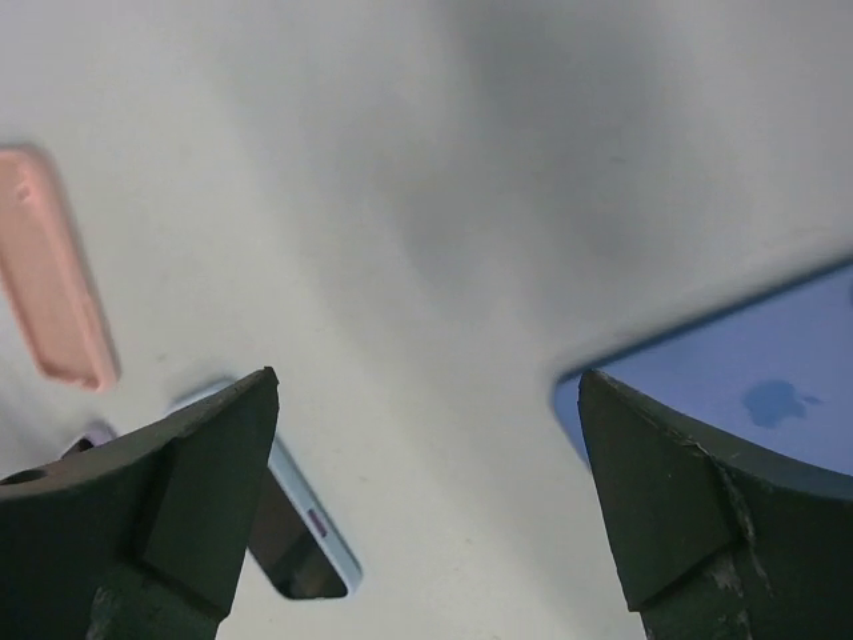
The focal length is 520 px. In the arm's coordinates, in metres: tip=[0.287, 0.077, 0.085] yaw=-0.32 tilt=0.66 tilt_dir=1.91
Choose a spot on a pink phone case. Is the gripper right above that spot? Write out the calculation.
Pink phone case: pixel (45, 286)
Spot straight below the gripper: (505, 305)
Gap right in the image ≈ -0.300 m
Gap up in the image ≈ -0.028 m, after correcting for the viewing angle (in raw pixels, the point is above the landing spot)
Image right, in the arm's axes = (cos(yaw), sin(yaw)) = (cos(-0.32), sin(-0.32)) = (0.949, -0.315)
Image up, in the arm's axes = (-sin(yaw), cos(yaw)) = (0.315, 0.949)
Move = gap right × image right + gap up × image up = -0.300 × (0.949, -0.315) + (-0.028) × (0.315, 0.949) = (-0.294, 0.068) m
New position = tip + move = (0.287, 0.077) + (-0.294, 0.068) = (-0.007, 0.145) m
Length of the move = √((-0.294)² + 0.068²) = 0.302 m
Lined up (within 0.02 m)? 0.302 ≥ 0.02, so no
